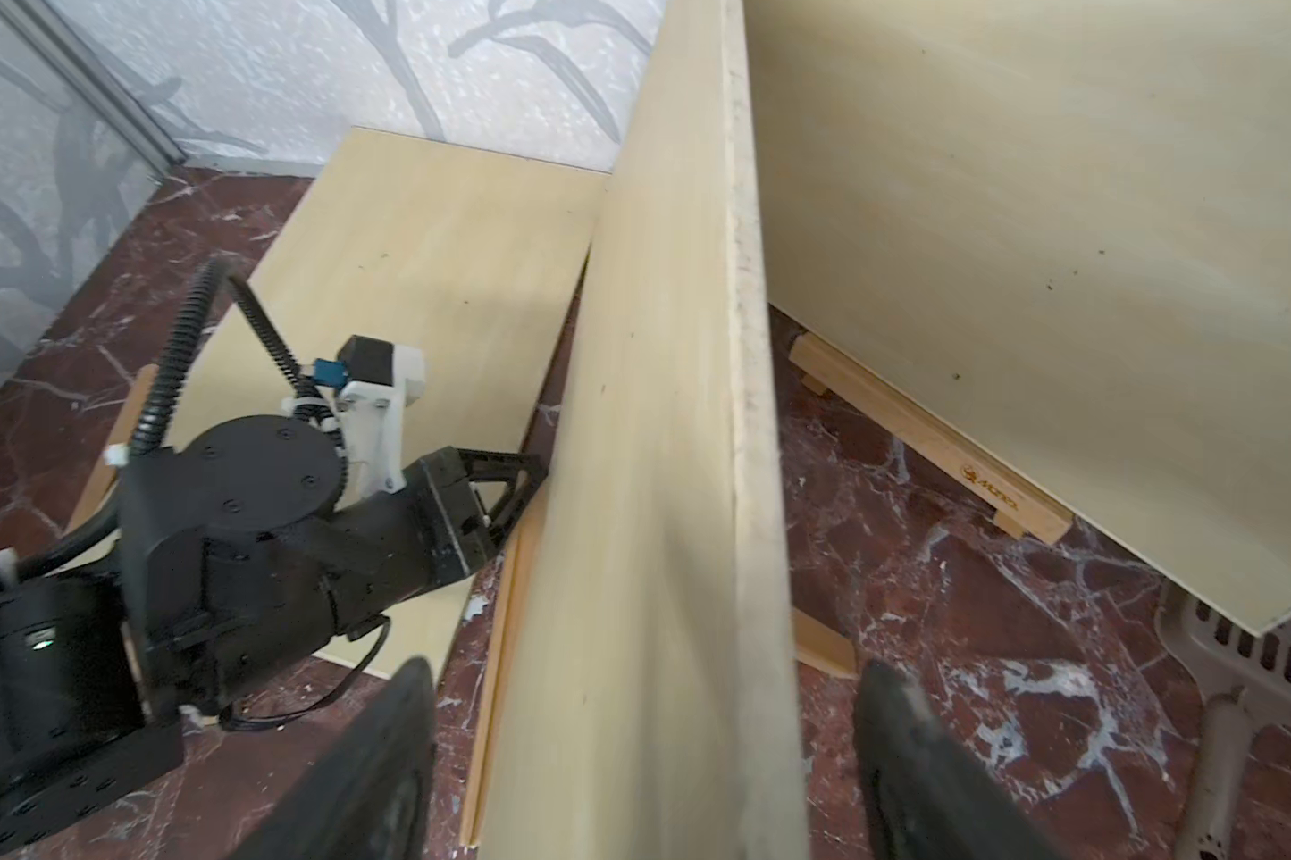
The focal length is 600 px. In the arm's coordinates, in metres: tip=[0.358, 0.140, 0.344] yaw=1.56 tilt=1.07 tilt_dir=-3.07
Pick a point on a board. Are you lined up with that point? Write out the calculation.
Board: pixel (1133, 40)
Spot straight below the gripper: (721, 757)
Gap right in the image ≈ 0.212 m
Gap up in the image ≈ 0.252 m
Image right, in the arm's axes = (cos(yaw), sin(yaw)) = (cos(1.56), sin(1.56)) = (0.011, 1.000)
Image up, in the arm's axes = (-sin(yaw), cos(yaw)) = (-1.000, 0.011)
Move = gap right × image right + gap up × image up = 0.212 × (0.011, 1.000) + 0.252 × (-1.000, 0.011) = (-0.250, 0.215) m
New position = tip + move = (0.358, 0.140) + (-0.250, 0.215) = (0.108, 0.355) m
Distance to move = √((-0.250)² + 0.215²) = 0.330 m
Lined up (within 0.02 m)? 0.330 ≥ 0.02, so no
